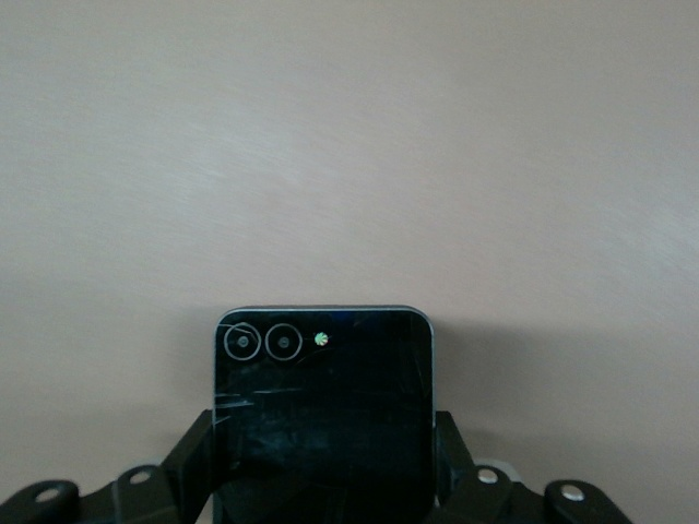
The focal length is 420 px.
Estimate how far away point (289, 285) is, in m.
0.167
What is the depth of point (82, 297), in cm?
16.6
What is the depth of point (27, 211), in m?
0.165
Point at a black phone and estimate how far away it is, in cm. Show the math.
Pixel: (323, 404)
Endpoints: (213, 414), (434, 414)
Size in the image = 434 - 213 = 221 px
True size ≈ 6.9 cm
Distance from the camera = focal length · true size / size in the image = 420 · 6.9 / 221 = 13.1 cm
